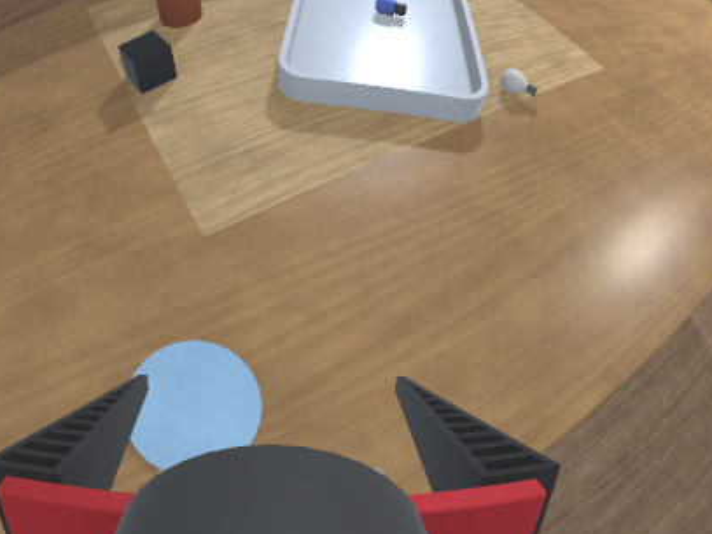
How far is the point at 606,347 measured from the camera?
1.169 ft

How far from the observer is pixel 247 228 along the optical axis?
0.369 metres

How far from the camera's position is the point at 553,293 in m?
0.375

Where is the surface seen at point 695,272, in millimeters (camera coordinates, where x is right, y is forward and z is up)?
(338, 408, -7)

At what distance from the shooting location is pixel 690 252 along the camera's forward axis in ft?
1.373

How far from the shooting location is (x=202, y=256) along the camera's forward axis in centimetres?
35.3

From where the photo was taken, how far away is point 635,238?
1.364ft

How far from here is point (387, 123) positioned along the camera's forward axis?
443mm

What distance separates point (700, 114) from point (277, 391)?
25.67 inches

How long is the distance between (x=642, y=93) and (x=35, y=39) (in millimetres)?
780

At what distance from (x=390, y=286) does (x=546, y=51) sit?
404 millimetres

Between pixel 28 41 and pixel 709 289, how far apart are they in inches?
32.20

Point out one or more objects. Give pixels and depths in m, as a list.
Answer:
- block (147, 62): 0.408 m
- coaster (195, 403): 0.295 m
- tray (382, 41): 0.506 m
- bulb (516, 83): 0.470 m
- plug (390, 7): 0.520 m

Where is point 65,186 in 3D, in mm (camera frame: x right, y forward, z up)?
(-251, 369, 70)

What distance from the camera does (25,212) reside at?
35.1 centimetres
